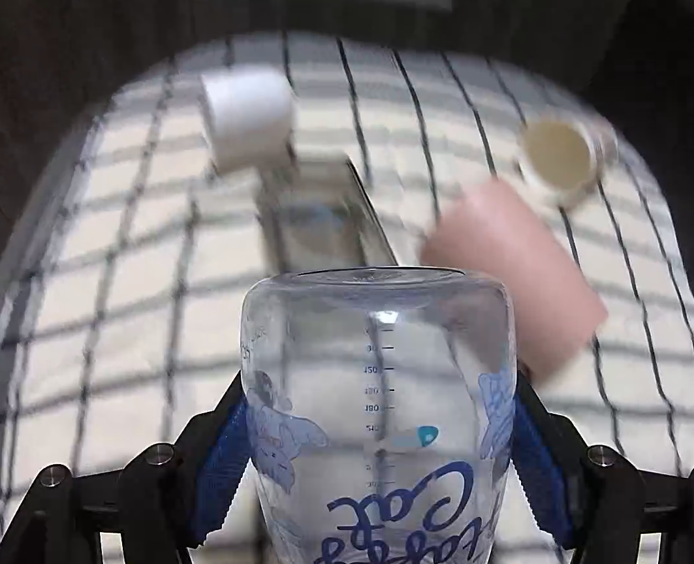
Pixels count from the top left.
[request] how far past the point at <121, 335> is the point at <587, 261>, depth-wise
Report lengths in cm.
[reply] 6.2 cm
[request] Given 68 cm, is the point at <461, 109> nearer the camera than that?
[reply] yes
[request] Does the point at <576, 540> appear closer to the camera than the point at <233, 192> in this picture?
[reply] yes
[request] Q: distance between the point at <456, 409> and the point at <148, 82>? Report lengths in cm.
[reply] 43.9 cm
